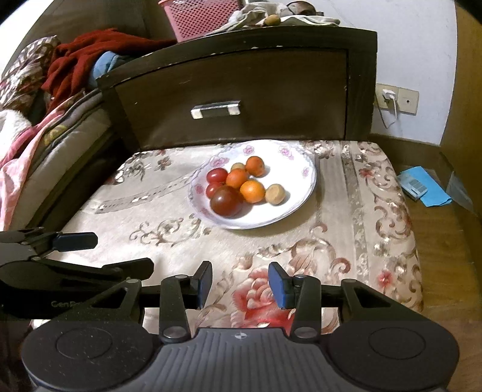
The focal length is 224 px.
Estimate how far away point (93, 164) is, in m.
0.423
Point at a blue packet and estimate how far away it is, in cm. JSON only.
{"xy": [432, 190], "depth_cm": 58.1}
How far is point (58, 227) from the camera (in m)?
0.333
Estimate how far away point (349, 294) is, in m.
0.074
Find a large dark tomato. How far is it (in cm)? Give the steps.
Location: (225, 201)
Endpoints: (216, 214), (237, 190)
Span in the image = √((237 − 216)² + (214 − 190)²) = 32 px
Physical span ≈ 4.0 cm
Distance = focal length × physical span ÷ span in the image = 224 × 4.0 ÷ 32 = 28.0 cm
